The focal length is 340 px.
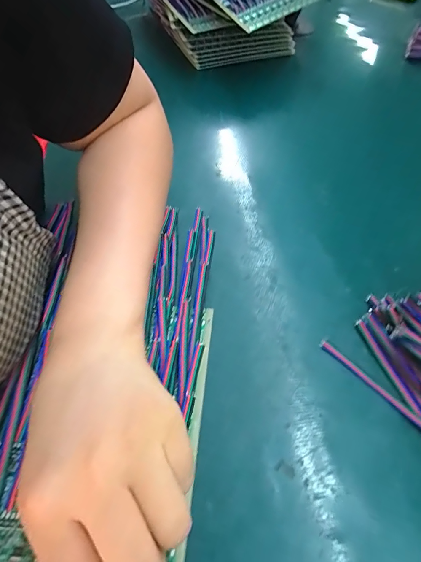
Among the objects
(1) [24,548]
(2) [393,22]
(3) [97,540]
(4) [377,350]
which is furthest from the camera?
(2) [393,22]

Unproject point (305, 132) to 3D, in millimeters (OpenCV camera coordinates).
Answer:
(191, -296, 629)

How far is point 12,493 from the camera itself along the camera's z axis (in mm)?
208

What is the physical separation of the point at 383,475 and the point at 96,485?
0.545 ft

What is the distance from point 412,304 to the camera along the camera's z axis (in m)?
0.23

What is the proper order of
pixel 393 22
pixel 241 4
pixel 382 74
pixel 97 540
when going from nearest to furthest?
pixel 97 540 < pixel 241 4 < pixel 382 74 < pixel 393 22

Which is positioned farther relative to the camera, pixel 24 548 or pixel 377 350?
pixel 377 350

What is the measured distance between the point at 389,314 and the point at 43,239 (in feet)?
0.82

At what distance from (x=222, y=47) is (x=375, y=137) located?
1.046ft

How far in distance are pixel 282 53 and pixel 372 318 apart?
0.47 metres

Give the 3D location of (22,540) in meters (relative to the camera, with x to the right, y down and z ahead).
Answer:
(-0.096, 0.133, 0.195)

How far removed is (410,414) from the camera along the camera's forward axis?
0.698ft

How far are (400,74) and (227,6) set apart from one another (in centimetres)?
32.5

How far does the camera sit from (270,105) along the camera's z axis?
0.62 meters

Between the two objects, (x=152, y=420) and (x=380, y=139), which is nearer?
(x=152, y=420)

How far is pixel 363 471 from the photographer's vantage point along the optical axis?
0.21 m

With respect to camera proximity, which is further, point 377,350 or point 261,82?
point 261,82

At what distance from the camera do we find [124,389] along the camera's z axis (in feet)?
0.57

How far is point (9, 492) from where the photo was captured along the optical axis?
20.8cm

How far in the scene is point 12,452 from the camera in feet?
0.71

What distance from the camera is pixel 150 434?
0.526 ft

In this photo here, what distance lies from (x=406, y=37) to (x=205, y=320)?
33.97 inches

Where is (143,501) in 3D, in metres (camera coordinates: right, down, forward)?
(-0.026, 0.090, 0.149)
